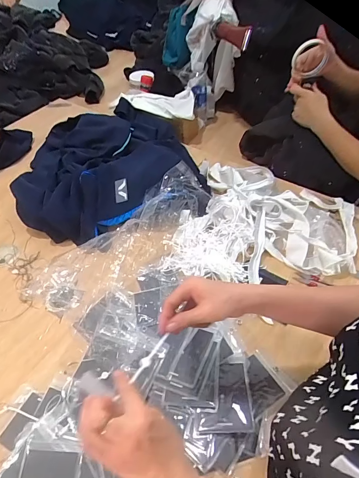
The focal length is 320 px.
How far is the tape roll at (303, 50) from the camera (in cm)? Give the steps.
Endpoints: (310, 39), (310, 78)
True size ≈ 9.7 cm
Size in the image = 78 − 39 = 39 px
Distance = focal length × true size ÷ size in the image = 320 × 9.7 ÷ 39 = 79.6 cm
